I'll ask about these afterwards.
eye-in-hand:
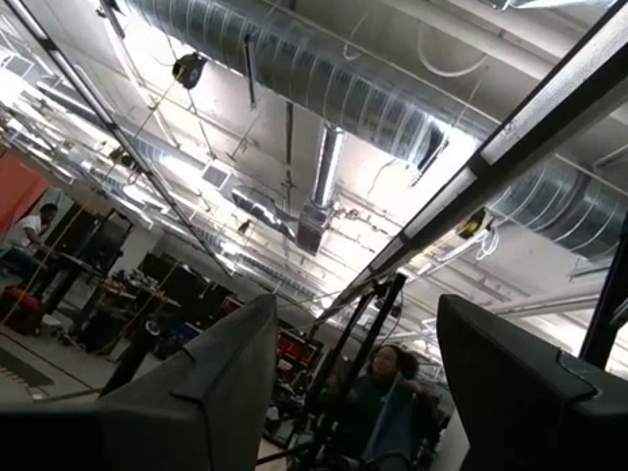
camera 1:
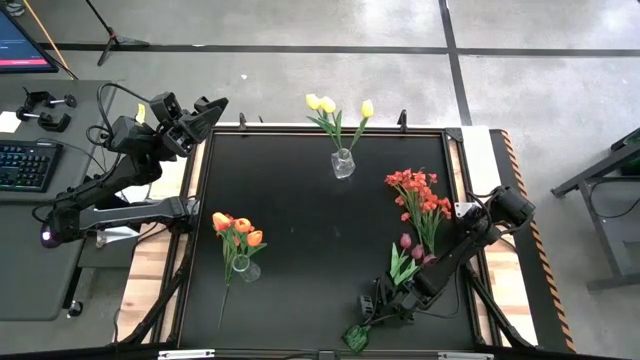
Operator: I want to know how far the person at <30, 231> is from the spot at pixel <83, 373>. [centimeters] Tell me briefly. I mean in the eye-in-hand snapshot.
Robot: roughly 195 centimeters
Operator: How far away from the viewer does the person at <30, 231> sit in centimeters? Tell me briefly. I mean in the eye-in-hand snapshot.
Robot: Estimated at 530 centimeters.
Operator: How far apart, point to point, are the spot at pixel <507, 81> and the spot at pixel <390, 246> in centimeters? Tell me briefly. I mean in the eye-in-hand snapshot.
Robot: Roughly 137 centimeters.
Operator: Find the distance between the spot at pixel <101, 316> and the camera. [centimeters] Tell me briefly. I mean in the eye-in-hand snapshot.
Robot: Approximately 530 centimeters.
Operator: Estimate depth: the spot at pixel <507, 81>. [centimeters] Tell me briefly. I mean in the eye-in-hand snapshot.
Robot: 215 centimeters.
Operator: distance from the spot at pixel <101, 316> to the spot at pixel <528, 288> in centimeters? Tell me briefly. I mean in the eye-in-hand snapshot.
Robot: approx 474 centimeters
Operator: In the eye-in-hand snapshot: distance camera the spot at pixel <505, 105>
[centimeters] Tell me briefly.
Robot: Estimated at 225 centimeters.
